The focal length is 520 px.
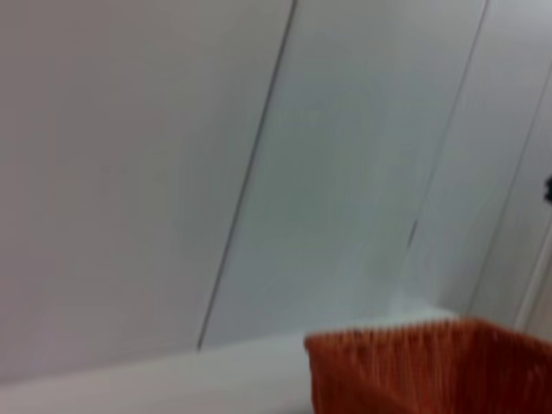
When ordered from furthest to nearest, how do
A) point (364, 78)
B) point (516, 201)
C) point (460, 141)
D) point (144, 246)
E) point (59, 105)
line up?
point (516, 201)
point (460, 141)
point (364, 78)
point (144, 246)
point (59, 105)

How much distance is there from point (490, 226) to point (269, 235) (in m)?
0.536

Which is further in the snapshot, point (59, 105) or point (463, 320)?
point (463, 320)

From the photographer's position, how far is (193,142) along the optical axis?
0.427m

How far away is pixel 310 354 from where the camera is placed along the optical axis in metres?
0.352

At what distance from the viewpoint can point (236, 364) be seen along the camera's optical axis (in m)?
0.510

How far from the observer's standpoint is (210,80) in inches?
16.52

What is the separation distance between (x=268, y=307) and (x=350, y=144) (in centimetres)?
19.7

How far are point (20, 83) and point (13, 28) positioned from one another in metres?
0.032

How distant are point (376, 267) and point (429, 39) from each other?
0.288 m

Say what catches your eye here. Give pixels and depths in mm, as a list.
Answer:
- orange basket (431, 366): 466 mm

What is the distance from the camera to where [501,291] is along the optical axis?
1051 millimetres

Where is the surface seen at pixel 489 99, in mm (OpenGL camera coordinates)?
(309, 155, -747)

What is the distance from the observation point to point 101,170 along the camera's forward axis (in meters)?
0.380

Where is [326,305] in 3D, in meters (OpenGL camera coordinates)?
(0.069, -0.118, -0.643)

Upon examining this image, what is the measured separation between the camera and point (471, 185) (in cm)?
80.4

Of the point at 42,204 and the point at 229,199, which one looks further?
the point at 229,199

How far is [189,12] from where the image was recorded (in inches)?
15.24
